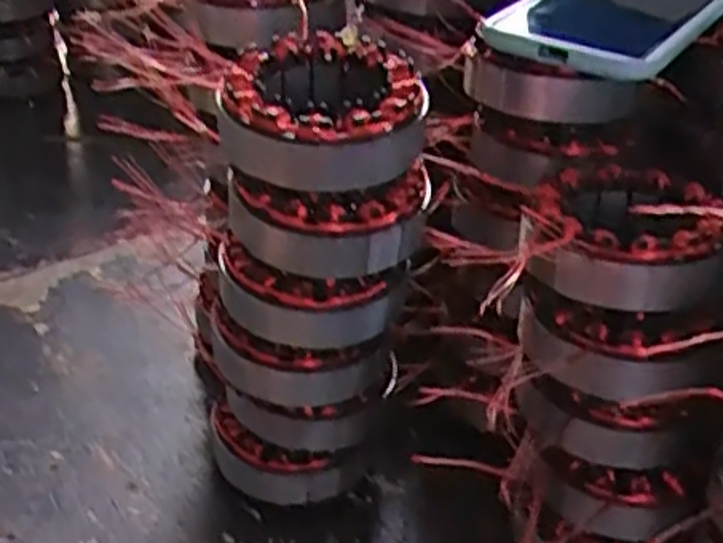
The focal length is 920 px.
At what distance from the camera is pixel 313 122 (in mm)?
360

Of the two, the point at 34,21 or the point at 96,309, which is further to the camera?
the point at 34,21

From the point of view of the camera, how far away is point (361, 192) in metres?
0.379

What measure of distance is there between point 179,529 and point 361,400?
11.9 cm

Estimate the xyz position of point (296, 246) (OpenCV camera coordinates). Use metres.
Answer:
(-0.028, -0.011, 0.391)

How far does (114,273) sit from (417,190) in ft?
1.110

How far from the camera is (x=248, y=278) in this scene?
41.5 cm

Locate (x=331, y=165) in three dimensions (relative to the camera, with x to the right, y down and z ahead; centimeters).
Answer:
(-1.2, -4.2, 36.5)

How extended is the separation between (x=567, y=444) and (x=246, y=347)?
0.491 ft

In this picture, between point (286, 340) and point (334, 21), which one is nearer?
point (286, 340)

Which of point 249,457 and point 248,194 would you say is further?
point 249,457

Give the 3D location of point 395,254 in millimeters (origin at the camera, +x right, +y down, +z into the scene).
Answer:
(14, -7, 395)

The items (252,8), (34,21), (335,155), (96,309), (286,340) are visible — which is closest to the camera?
(335,155)

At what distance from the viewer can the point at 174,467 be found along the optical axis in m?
0.506

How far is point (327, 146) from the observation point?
36.0 cm

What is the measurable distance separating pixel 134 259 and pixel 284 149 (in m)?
0.356

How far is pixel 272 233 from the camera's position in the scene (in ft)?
1.301

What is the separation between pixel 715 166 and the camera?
0.459 meters

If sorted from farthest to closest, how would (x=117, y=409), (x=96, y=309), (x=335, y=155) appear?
(x=96, y=309)
(x=117, y=409)
(x=335, y=155)

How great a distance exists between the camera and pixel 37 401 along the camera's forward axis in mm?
547

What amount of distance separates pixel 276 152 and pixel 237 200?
0.184 feet

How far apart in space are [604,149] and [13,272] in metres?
0.438

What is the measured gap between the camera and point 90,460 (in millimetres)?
520
